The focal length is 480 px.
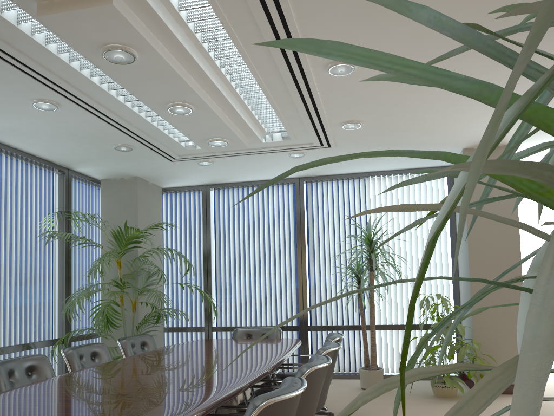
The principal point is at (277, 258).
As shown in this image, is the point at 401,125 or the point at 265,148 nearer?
the point at 401,125

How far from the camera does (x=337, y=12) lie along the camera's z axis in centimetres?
298

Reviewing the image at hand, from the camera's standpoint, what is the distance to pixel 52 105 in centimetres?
425

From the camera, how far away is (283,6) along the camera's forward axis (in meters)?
2.88

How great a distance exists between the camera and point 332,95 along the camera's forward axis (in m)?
4.27

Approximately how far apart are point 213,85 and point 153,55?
0.73 metres

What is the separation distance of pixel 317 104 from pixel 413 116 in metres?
1.08

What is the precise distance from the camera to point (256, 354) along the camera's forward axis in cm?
429

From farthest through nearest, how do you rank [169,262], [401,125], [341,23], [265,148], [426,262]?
[169,262] > [265,148] > [401,125] > [341,23] > [426,262]

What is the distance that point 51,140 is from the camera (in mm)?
5260

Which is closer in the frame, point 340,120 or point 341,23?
point 341,23

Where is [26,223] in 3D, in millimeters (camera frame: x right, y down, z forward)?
(-3074, -433, 5848)

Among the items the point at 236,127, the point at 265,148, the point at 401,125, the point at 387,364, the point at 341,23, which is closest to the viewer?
the point at 341,23

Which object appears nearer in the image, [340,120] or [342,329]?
[340,120]

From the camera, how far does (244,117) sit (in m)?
4.53

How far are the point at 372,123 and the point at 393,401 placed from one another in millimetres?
3146

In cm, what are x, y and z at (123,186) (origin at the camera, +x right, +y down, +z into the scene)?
(-226, -107, 701)

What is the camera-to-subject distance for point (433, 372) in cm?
39

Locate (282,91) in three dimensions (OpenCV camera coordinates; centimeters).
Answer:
(5, -145, 416)

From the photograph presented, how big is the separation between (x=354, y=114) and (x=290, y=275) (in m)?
3.23

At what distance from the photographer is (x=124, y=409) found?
2355mm

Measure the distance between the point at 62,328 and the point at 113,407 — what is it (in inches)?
170

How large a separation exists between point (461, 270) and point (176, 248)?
4392 mm
